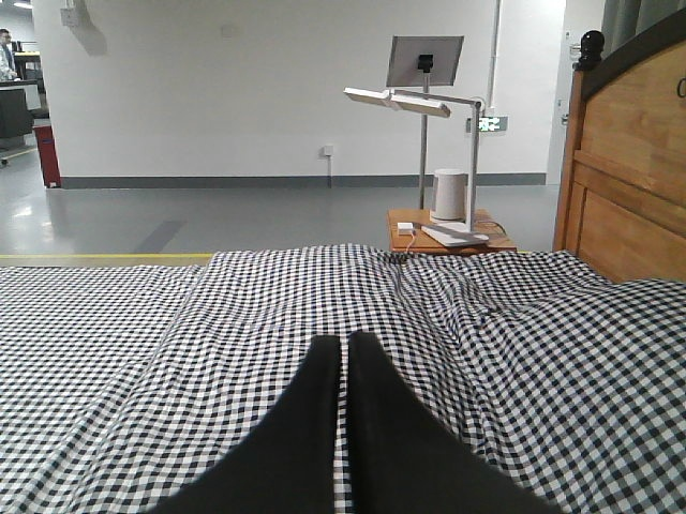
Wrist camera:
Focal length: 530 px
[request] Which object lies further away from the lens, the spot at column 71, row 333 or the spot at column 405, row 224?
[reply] spot at column 405, row 224
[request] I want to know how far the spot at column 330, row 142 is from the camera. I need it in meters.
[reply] 4.442
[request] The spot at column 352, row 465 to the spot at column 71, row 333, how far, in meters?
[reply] 1.218
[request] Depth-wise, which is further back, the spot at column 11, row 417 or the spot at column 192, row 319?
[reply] spot at column 192, row 319
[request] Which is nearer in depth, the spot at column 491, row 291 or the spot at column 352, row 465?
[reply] spot at column 352, row 465
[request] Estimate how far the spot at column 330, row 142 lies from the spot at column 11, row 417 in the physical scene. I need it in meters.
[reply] 3.765
